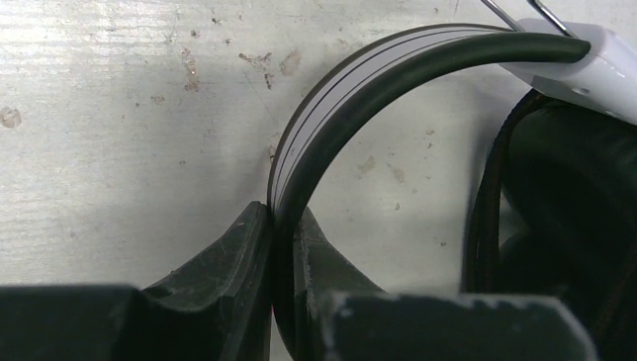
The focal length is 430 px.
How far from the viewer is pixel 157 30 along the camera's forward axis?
0.15 m

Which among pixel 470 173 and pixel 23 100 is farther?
pixel 470 173

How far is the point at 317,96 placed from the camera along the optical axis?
13.4cm

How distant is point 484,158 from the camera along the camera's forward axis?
211mm

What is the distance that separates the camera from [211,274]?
84 mm

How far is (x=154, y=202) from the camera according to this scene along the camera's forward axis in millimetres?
160

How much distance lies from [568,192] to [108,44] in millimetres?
174

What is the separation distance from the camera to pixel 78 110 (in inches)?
5.63

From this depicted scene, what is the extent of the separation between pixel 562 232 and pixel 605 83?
67 mm

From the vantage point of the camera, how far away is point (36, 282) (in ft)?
0.49

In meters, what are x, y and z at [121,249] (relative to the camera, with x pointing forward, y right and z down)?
(0.159, -0.075, 0.026)

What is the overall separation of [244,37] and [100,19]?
0.05 meters

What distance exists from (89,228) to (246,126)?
0.228 ft

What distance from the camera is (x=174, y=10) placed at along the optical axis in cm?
14.7

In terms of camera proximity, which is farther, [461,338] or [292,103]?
[292,103]

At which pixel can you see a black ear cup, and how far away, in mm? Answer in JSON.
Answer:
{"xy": [592, 218], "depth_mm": 155}

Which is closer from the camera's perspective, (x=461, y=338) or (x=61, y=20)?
(x=461, y=338)

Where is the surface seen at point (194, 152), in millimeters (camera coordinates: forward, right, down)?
(161, -47, -11)

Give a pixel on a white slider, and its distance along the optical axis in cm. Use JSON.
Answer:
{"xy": [597, 78], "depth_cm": 12.1}
